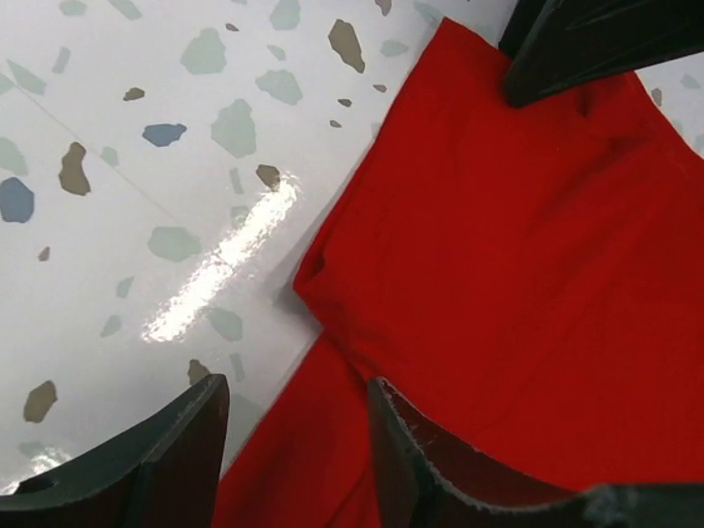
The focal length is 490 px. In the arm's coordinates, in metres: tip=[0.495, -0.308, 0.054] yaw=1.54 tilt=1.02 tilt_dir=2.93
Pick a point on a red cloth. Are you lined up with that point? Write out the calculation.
Red cloth: pixel (511, 264)
Going straight down, the gripper lands at: (271, 385)
Gap right in the picture ~ 0.108 m
Gap up in the picture ~ 0.053 m
Picture right, in the arm's axes = (cos(yaw), sin(yaw)) = (cos(1.54), sin(1.54)) = (0.031, 1.000)
Picture up, in the arm's axes = (-sin(yaw), cos(yaw)) = (-1.000, 0.031)
Move = gap right * picture right + gap up * picture up = 0.108 * (0.031, 1.000) + 0.053 * (-1.000, 0.031) = (-0.050, 0.110) m
Goal = tip + move = (0.495, -0.308) + (-0.050, 0.110) = (0.445, -0.198) m
Length of the move = sqrt((-0.050)**2 + 0.110**2) = 0.121 m
Lined up (within 0.02 m)? 0.121 >= 0.02, so no
